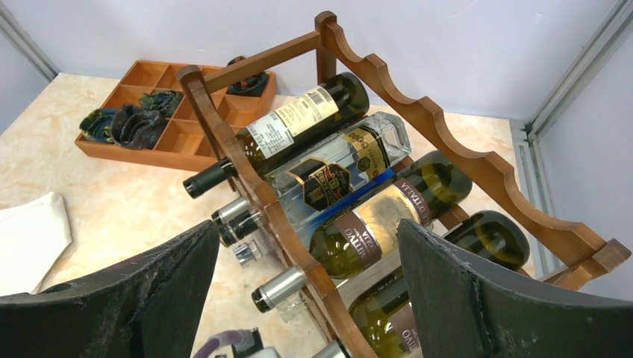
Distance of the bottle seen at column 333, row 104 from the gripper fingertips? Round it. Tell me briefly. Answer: Estimated at 13 inches.
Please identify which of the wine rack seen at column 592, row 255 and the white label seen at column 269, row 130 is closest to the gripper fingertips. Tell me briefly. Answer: The nearer one: the wine rack.
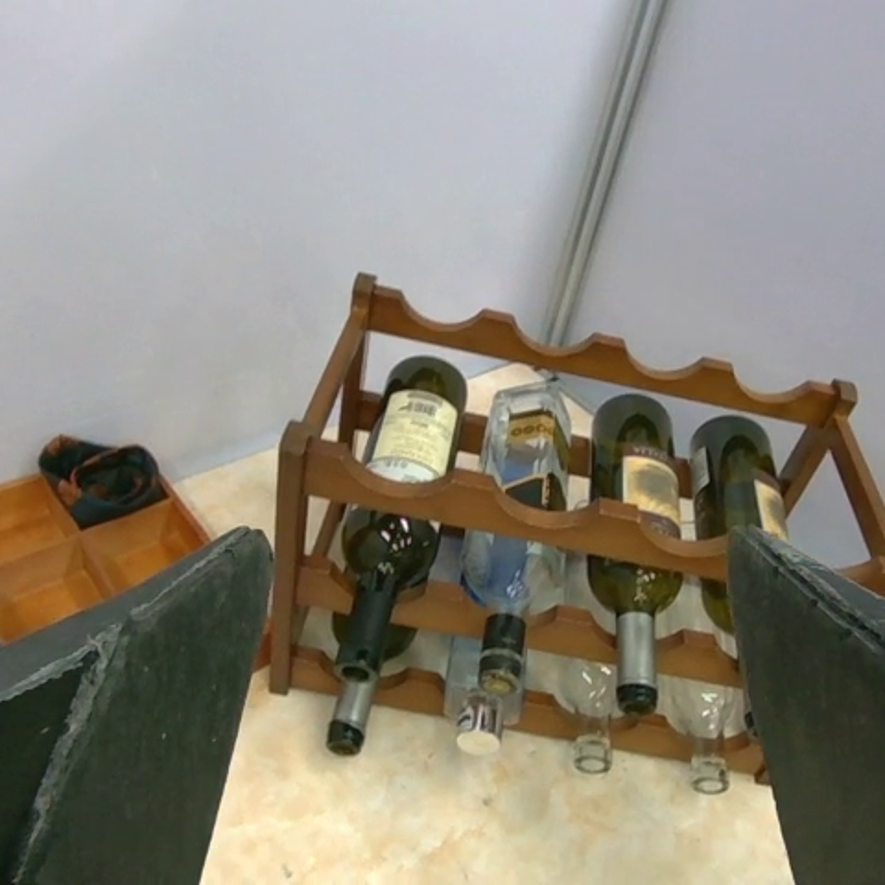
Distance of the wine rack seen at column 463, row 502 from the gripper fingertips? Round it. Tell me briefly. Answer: Estimated at 14 inches.
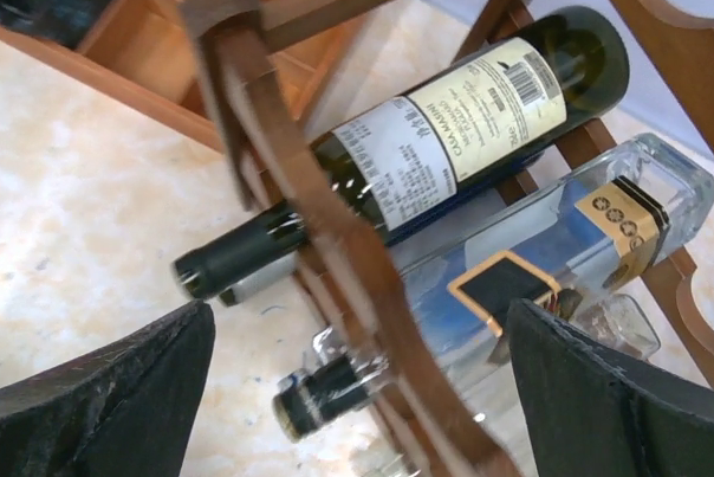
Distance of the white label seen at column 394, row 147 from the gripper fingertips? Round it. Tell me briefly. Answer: Estimated at 6 inches.
